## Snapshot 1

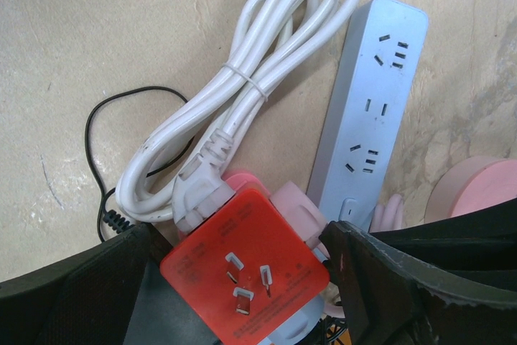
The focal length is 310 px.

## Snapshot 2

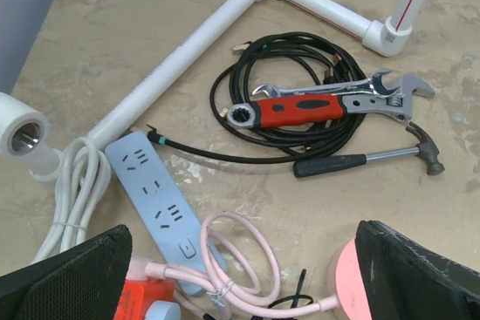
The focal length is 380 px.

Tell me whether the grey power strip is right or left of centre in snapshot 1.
Right.
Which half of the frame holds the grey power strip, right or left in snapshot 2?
Left.
